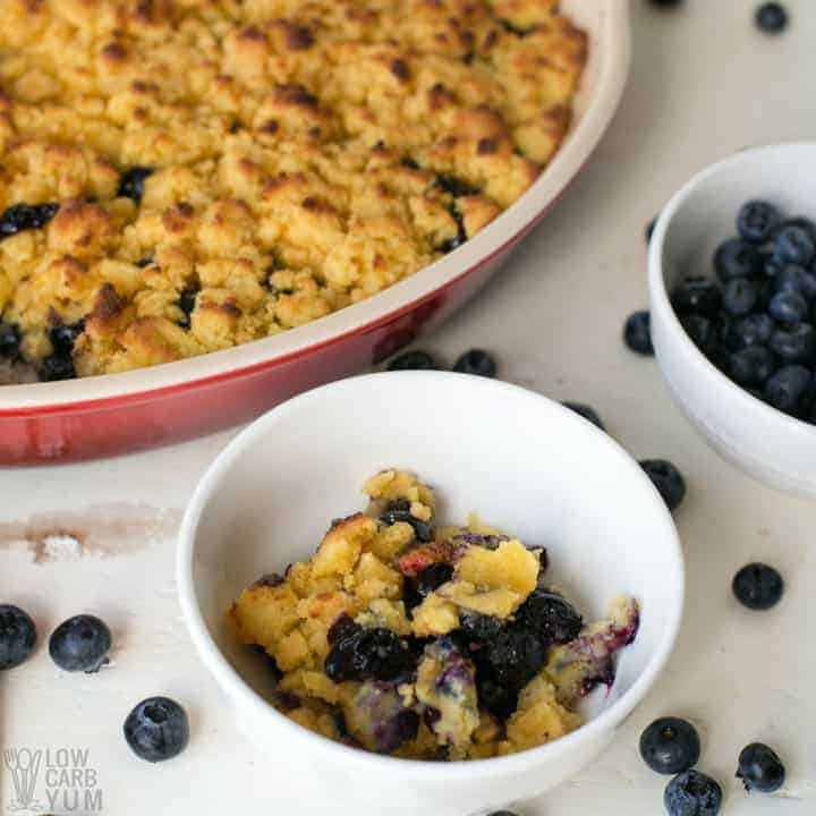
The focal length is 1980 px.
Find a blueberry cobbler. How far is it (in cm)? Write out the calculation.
Pixel: (428, 634)
Edges: (235, 603), (612, 668)
Apparent size = √((612 − 235)² + (668 − 603)²) = 383 px
True size ≈ 8.8 cm
Distance = focal length × true size ÷ apparent size = 1980 × 8.8 ÷ 383 = 45.5 cm
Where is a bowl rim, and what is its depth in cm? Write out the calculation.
Pixel: (416, 765)
Edges: (180, 547), (679, 625)
Apparent size = √((679 − 180)² + (625 − 547)²) = 505 px
True size ≈ 11.2 cm
Distance = focal length × true size ÷ apparent size = 1980 × 11.2 ÷ 505 = 43.9 cm
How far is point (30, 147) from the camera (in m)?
0.540
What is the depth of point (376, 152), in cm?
55.5
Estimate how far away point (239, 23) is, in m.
0.594
